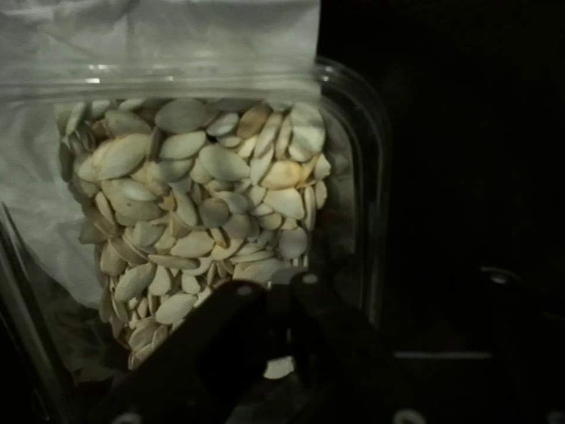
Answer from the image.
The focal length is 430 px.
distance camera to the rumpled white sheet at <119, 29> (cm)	16
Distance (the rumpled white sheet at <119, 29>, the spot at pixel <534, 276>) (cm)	24
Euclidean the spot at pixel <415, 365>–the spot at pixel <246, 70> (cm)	12
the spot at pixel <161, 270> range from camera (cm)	20
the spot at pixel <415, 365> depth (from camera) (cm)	9
